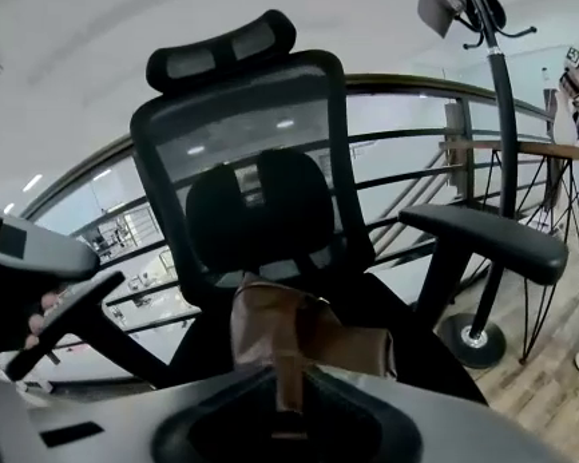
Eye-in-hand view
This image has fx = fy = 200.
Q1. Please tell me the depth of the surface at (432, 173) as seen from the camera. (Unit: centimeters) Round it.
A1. Around 78 centimeters

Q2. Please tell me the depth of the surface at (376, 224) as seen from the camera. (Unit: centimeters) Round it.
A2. Around 80 centimeters

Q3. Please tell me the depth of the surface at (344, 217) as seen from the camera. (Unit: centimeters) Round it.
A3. Around 43 centimeters

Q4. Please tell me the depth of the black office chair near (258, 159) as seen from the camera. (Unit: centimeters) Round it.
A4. Around 42 centimeters

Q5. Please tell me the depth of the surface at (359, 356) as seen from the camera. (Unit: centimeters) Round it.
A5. Around 20 centimeters

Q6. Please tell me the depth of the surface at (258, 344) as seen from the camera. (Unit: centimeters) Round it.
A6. Around 22 centimeters

